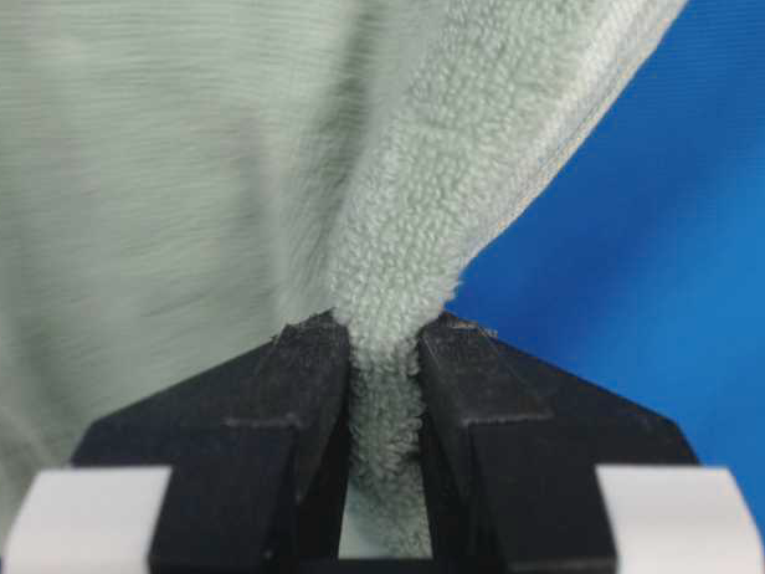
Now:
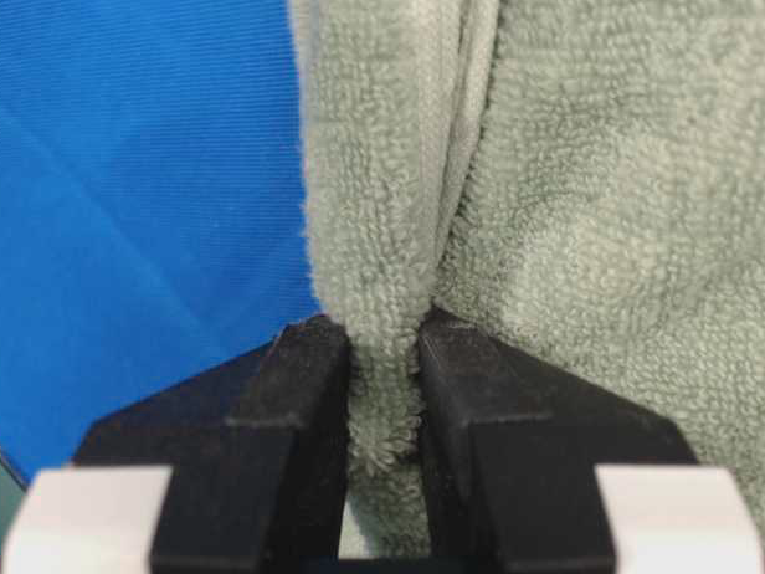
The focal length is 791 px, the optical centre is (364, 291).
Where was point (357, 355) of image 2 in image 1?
moved
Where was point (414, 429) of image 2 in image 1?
moved
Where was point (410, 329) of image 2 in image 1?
moved
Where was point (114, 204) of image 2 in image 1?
out of view
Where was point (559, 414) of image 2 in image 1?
on the gripper
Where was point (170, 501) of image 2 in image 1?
on the gripper
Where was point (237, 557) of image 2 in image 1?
on the gripper
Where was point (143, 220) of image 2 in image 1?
out of view
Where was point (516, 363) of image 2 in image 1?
on the gripper
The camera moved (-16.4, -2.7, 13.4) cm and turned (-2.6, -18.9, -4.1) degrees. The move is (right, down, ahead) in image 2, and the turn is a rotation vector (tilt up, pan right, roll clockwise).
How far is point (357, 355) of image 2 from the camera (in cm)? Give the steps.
Same point in image 1: it moved, so can't triangulate
Depth ≈ 13.7 cm
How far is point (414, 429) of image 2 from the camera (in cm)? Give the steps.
Same point in image 1: it moved, so can't triangulate
Depth ≈ 14.2 cm
